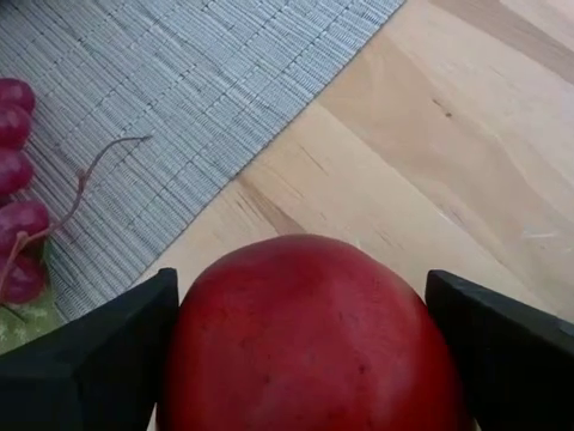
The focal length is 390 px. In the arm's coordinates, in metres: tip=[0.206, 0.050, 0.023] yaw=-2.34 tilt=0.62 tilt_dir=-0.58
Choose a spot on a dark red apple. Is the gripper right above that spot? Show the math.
Dark red apple: at (311, 335)
Going straight down, the gripper lands at: (310, 283)
Gap right in the picture: about 0.001 m
Gap up in the picture: about -0.013 m
Picture right, in the arm's axes = (cos(yaw), sin(yaw)) = (cos(-2.34), sin(-2.34)) = (-0.696, -0.718)
Picture up, in the arm's axes = (-sin(yaw), cos(yaw)) = (0.718, -0.696)
Move = gap right * picture right + gap up * picture up = 0.001 * (-0.696, -0.718) + (-0.013) * (0.718, -0.696) = (-0.010, 0.008) m
Goal = tip + move = (0.206, 0.050) + (-0.010, 0.008) = (0.196, 0.058) m
Length of the move = sqrt((-0.010)^2 + 0.008^2) = 0.013 m
Lined up (within 0.02 m)? 0.013 < 0.02, so yes
